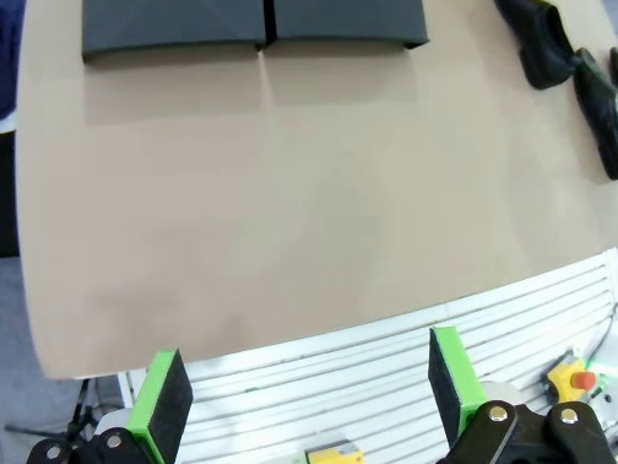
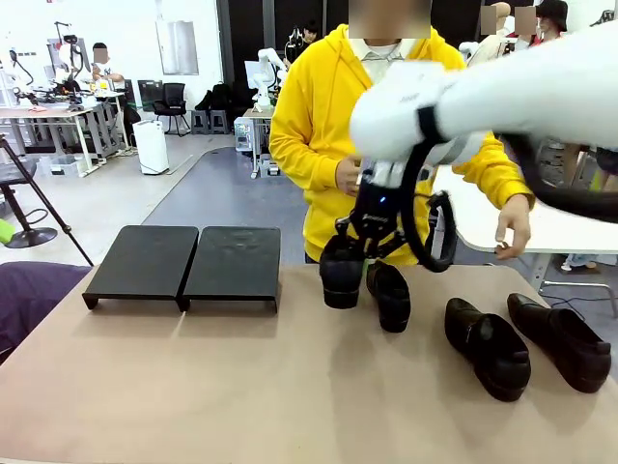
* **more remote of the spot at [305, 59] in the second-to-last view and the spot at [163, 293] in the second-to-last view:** The spot at [305, 59] in the second-to-last view.
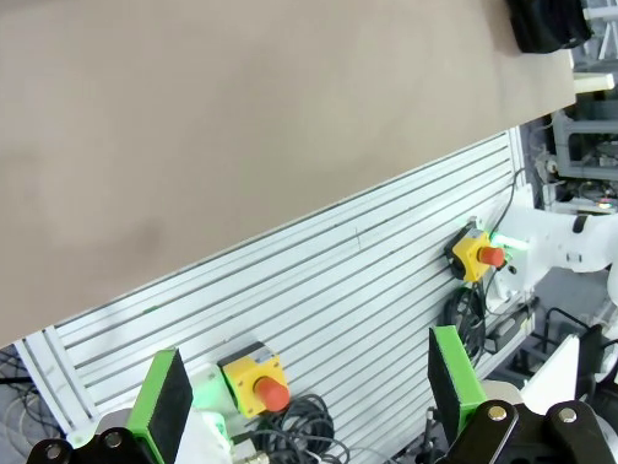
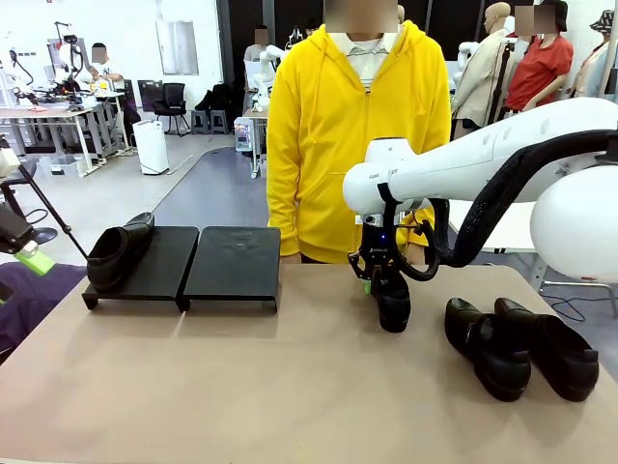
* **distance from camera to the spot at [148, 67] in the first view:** 502 mm.
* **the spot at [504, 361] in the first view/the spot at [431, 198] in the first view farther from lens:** The spot at [504, 361] in the first view.
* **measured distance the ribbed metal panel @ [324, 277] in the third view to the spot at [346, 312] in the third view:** 82 mm.
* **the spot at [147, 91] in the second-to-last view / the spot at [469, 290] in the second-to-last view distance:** 735 mm.
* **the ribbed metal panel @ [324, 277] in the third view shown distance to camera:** 702 mm.
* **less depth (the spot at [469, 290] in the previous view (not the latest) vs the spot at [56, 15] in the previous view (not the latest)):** The spot at [56, 15] in the previous view (not the latest).
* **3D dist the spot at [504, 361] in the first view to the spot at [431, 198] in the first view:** 384 mm.
